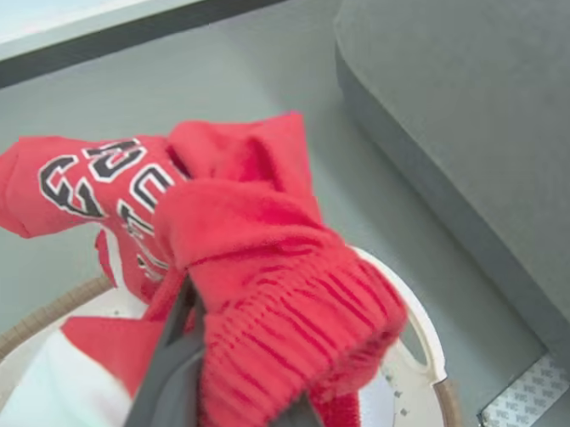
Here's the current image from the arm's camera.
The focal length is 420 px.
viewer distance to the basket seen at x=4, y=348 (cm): 23.4
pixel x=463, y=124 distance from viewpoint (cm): 40.2
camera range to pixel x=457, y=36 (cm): 37.2
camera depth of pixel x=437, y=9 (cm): 37.7
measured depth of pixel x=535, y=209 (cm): 38.2
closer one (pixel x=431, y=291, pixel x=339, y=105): pixel x=431, y=291
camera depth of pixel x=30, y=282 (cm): 37.9
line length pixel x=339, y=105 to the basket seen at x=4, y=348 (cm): 48.7
